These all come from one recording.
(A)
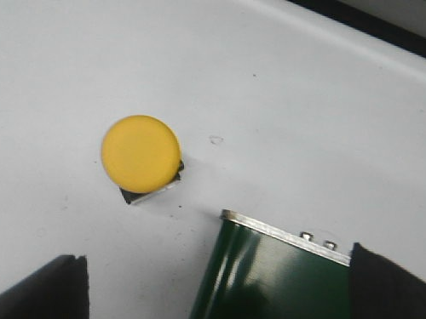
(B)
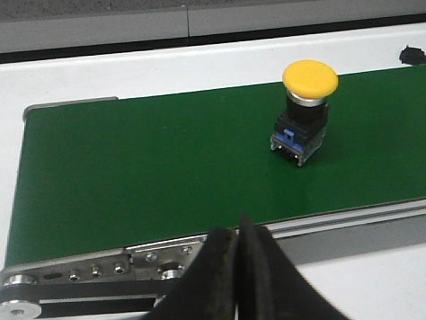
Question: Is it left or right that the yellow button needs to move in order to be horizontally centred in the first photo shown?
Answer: right

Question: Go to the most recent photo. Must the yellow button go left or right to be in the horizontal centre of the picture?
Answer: left

